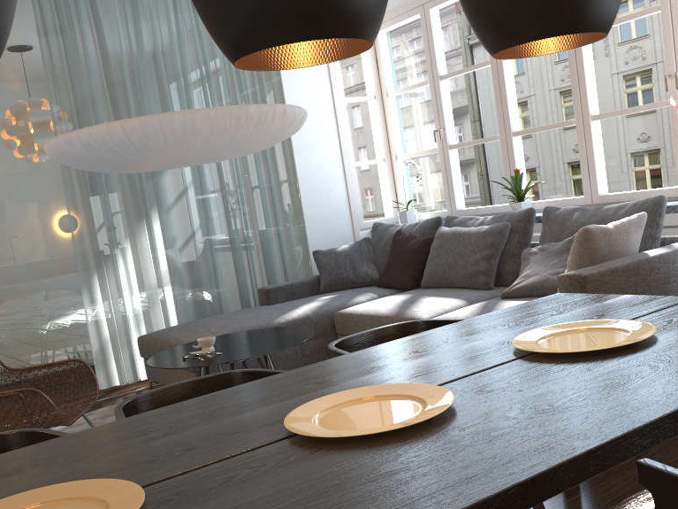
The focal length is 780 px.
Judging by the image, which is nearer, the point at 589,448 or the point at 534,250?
the point at 589,448

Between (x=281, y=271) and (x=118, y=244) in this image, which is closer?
(x=118, y=244)

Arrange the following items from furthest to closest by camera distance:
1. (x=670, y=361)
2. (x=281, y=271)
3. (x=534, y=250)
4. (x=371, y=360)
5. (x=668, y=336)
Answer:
(x=281, y=271) > (x=534, y=250) > (x=371, y=360) > (x=668, y=336) > (x=670, y=361)

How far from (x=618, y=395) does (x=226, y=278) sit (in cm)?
465

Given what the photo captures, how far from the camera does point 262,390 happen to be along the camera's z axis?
6.47ft

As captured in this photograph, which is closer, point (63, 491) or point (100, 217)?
point (63, 491)

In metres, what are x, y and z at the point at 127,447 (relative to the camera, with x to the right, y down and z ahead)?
(-0.45, 0.41, 1.65)

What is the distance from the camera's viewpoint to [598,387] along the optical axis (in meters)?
1.54

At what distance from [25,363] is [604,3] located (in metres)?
4.47

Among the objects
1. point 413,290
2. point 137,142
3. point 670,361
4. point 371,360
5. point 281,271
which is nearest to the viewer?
point 670,361

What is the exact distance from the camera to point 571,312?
2347 mm

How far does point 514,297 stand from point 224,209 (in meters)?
2.54

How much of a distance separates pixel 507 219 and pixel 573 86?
3.21ft

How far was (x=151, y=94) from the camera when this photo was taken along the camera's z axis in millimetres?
5639

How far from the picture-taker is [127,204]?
5526mm

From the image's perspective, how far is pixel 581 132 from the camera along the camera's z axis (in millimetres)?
5027

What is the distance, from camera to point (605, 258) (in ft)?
11.7

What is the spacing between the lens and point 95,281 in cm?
539

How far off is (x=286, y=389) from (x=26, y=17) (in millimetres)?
4206

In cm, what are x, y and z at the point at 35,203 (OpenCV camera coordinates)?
(-199, -33, 520)

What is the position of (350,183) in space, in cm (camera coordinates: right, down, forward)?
(10, -58, 651)

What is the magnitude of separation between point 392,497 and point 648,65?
211 ft

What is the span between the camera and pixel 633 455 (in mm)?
1275
